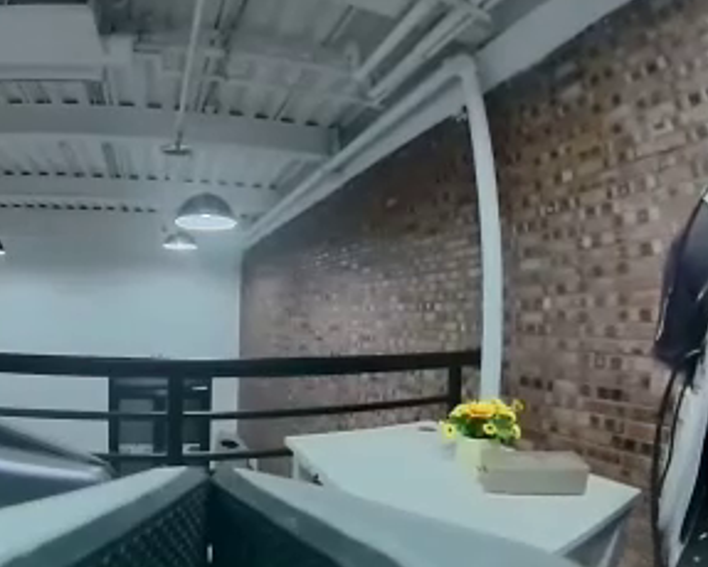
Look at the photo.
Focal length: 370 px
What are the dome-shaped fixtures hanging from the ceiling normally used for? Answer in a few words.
Lighting the room
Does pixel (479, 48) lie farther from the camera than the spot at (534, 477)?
Yes
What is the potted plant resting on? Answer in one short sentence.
The potted plant is on the white table.
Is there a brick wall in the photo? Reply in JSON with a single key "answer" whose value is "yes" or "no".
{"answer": "yes"}
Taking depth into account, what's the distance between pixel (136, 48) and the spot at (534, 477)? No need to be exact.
8 feet
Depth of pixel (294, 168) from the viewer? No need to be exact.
15 feet
